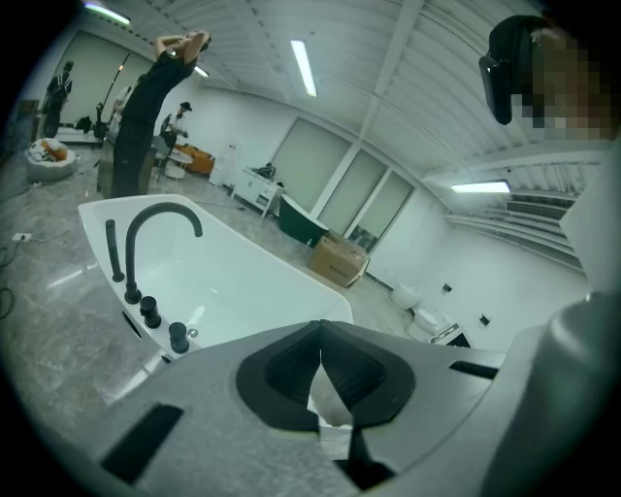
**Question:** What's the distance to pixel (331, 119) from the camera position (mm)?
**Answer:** around 2698 mm

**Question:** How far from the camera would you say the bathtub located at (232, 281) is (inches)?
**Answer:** around 34.5 in

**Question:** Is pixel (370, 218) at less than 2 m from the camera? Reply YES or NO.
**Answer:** NO

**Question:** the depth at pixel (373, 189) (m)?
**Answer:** around 3.312 m

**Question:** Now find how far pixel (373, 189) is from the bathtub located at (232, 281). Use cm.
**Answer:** around 351.4 cm

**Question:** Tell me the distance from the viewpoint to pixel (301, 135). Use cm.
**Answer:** around 310.8 cm

